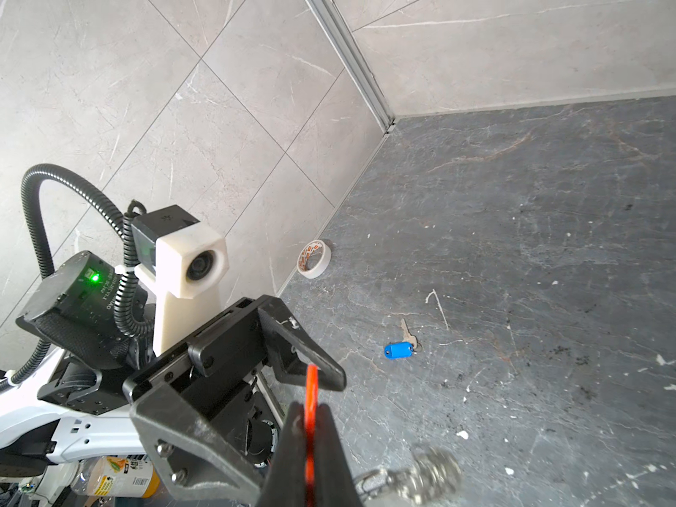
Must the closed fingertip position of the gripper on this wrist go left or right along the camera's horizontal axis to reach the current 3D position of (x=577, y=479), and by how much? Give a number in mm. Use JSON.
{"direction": "right", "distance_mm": 243}

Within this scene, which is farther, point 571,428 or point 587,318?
point 587,318

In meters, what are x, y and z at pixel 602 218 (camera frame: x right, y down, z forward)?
(0.340, -0.043, 0.405)

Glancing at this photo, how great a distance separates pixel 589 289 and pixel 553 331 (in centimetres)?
6.3

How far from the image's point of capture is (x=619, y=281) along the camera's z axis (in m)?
0.36

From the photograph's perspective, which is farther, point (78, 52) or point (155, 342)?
point (78, 52)

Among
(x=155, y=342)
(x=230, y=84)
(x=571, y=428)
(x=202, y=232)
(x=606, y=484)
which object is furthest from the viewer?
(x=230, y=84)

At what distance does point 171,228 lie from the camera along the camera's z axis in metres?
0.15

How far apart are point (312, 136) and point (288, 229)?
9.58 inches

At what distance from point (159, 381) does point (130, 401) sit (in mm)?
17

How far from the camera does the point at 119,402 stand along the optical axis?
240 millimetres

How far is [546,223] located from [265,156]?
22.69 inches

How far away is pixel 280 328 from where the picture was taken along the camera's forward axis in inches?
8.04

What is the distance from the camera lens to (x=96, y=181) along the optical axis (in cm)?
51.3

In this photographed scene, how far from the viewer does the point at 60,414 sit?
269mm

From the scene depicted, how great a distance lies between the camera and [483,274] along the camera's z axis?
0.46m

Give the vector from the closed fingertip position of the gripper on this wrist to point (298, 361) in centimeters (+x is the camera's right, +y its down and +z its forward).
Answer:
(-2.2, 3.1, 13.2)

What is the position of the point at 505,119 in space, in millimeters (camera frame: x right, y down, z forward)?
(318, -242, 583)

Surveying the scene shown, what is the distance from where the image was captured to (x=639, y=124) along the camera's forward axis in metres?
0.44

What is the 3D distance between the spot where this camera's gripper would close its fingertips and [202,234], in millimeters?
106

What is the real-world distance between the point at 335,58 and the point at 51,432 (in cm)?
88.4

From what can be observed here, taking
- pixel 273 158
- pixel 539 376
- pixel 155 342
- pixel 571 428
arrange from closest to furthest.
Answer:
pixel 155 342, pixel 571 428, pixel 539 376, pixel 273 158

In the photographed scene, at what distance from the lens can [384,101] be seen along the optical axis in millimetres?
822

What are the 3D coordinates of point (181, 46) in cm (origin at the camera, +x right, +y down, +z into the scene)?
(-31.3, -38.8, 54.0)

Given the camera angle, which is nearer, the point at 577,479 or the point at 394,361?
the point at 577,479

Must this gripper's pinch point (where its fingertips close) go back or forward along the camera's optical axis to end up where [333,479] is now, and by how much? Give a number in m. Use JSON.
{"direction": "back", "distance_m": 0.031}

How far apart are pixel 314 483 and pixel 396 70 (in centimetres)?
81.1
